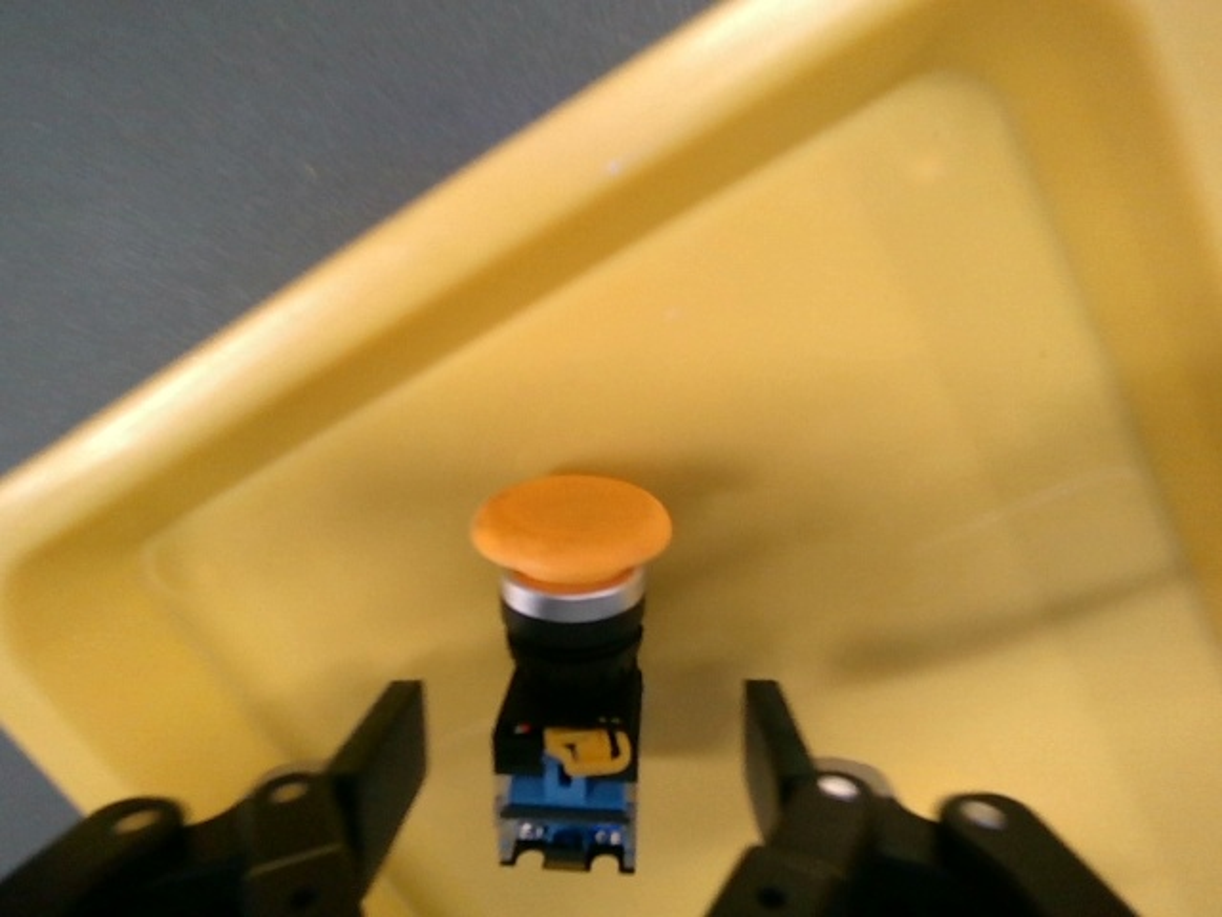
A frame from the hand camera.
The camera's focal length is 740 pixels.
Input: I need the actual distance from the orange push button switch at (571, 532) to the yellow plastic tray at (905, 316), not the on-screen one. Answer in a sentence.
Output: The distance is about 8.0 cm.
